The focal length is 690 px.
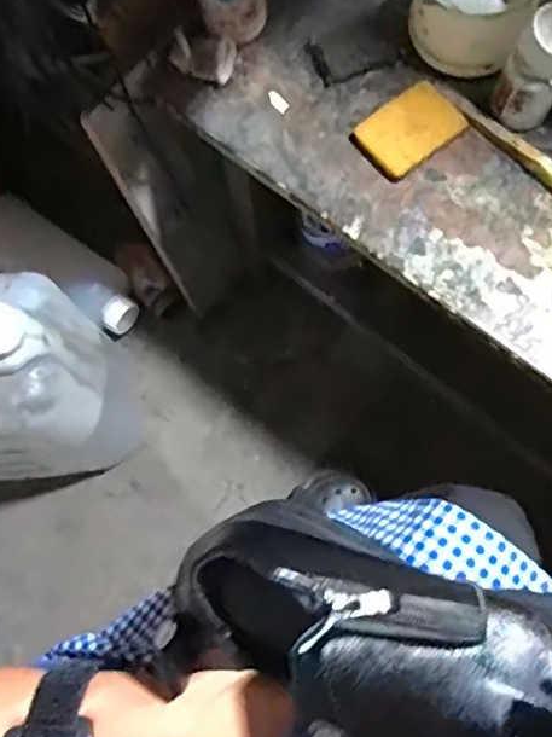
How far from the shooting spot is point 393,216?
0.501m

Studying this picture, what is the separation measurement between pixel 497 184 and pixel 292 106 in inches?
6.39

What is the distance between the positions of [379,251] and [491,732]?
0.329 m

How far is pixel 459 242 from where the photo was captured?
49.3cm

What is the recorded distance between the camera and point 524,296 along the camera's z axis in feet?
1.569

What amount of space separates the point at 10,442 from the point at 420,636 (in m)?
0.485

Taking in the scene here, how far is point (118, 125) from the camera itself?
553mm

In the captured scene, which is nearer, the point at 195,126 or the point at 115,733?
the point at 115,733

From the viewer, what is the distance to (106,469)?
0.872m

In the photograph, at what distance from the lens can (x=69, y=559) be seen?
0.851 meters

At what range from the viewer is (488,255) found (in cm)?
48.8

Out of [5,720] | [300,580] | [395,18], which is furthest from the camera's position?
[395,18]

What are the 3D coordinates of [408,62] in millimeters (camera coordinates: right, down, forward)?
(101, -230, 526)

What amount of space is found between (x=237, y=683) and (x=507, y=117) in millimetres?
423

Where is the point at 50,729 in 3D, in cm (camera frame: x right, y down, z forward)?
(-9.2, 14.7, 27.7)

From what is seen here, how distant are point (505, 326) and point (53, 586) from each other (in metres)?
0.636

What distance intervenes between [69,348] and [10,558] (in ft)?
1.138

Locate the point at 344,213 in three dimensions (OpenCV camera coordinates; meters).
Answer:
(0.050, -0.112, 0.501)

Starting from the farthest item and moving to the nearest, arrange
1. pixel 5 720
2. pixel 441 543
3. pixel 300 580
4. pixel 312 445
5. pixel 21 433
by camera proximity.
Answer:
pixel 312 445 > pixel 21 433 > pixel 441 543 > pixel 5 720 > pixel 300 580

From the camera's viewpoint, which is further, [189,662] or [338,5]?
[338,5]

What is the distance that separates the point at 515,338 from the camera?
0.472m

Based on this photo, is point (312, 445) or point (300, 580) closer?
point (300, 580)

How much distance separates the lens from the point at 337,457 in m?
0.850
